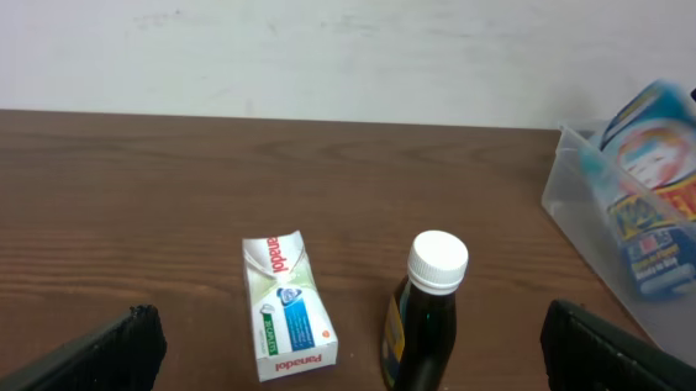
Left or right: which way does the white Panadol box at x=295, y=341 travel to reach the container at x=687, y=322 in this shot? right
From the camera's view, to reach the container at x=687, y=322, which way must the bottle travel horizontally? right
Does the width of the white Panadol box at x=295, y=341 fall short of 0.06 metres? yes
